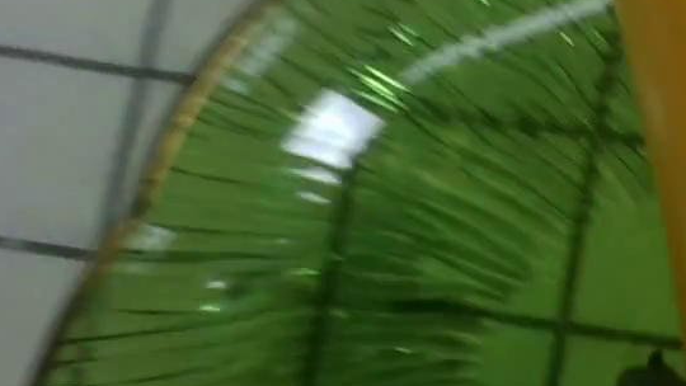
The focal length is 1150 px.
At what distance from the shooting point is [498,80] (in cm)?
23.4

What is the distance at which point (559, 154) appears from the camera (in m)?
0.24

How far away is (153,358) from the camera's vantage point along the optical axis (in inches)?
9.36

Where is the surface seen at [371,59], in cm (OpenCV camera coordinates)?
(0.6, -2.8, 23.7)

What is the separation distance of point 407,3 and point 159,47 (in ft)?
0.21

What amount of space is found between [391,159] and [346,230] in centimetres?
1.8

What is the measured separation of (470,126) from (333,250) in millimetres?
38

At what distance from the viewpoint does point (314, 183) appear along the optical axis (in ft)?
0.78

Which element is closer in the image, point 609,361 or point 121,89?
point 609,361

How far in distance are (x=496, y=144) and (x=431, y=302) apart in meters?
0.04

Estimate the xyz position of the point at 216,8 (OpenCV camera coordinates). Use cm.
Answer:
(-2.9, -4.3, 26.6)

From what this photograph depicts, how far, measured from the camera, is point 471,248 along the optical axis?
9.45 inches

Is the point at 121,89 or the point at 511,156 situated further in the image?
the point at 121,89

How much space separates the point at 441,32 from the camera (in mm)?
235

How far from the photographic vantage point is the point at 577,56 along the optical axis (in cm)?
23.2

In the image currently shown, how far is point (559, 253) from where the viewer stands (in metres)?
0.24

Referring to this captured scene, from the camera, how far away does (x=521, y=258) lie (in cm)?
24.0

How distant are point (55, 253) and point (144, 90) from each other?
0.136 ft

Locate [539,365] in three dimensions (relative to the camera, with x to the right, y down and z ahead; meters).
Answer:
(0.040, 0.035, 0.236)

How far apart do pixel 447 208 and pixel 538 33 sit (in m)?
0.04
